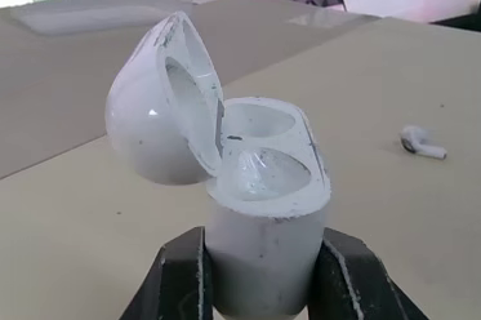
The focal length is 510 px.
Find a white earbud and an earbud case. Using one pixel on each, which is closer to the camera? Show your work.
White earbud: at (413, 134), depth: about 31.3 cm
Earbud case: at (181, 134), depth: about 6.9 cm
Depths: 6.9 < 31.3
Answer: earbud case
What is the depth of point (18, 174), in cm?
26.8
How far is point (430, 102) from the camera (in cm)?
37.8
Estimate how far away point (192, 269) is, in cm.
7.8
